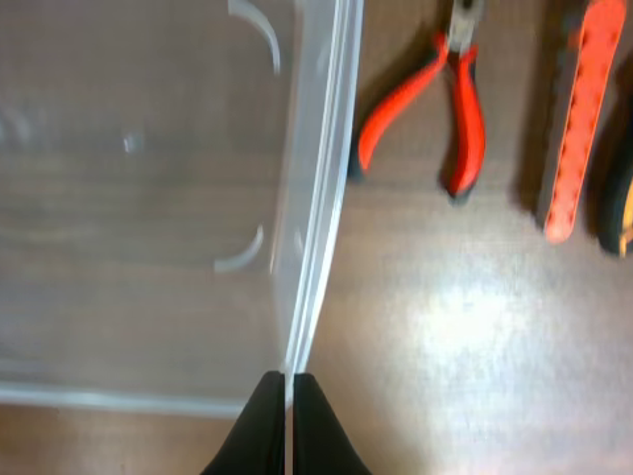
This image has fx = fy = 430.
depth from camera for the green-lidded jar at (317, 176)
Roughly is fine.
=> I can't tell, because I don't see any green-lidded jar.
Give the pixel coordinates of the container.
=> (314, 198)
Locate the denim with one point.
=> I can't find the denim in this picture.
